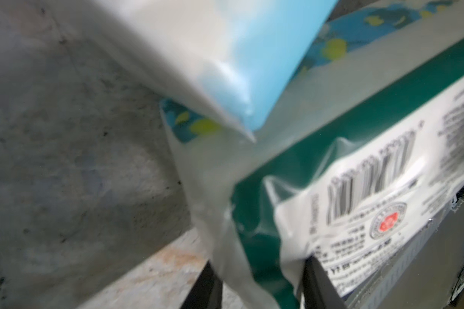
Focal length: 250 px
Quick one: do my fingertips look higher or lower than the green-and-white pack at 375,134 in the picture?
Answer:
lower
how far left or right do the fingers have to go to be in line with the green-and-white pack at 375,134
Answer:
right: 3.4 cm
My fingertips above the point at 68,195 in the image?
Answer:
no
